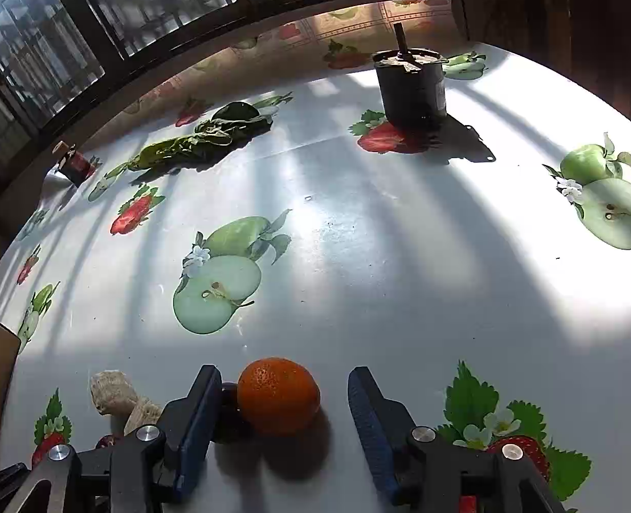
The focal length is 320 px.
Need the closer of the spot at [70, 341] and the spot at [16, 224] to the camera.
The spot at [70, 341]
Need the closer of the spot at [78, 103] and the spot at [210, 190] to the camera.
The spot at [210, 190]
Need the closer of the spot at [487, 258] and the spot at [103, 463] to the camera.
The spot at [103, 463]
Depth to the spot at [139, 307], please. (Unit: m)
Roughly 0.188 m
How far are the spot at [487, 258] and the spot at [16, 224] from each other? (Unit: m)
Roughly 2.230 m
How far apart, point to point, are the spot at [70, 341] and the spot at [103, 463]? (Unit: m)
Roughly 0.198 m
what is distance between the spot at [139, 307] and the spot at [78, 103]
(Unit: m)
Roughly 1.496 m
